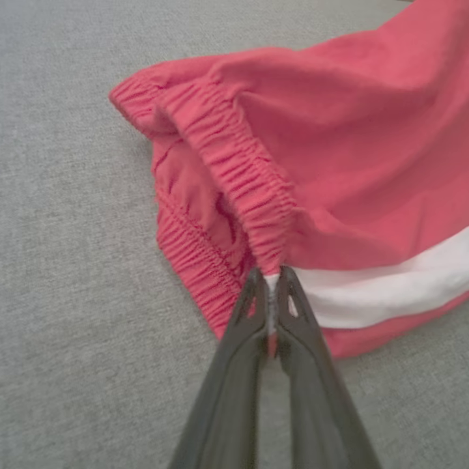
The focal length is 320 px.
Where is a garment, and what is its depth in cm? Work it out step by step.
Location: (376, 158)
Opposite edges: (347, 35), (440, 314)
Apparent size = √((440 - 347)² + (314 - 35)²) = 294 px
Real size ≈ 13.8 cm
Depth = focal length · real size / apparent size = 320 · 13.8 / 294 = 15.0 cm
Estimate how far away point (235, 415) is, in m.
0.06
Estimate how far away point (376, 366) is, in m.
0.13
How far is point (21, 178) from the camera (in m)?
0.14
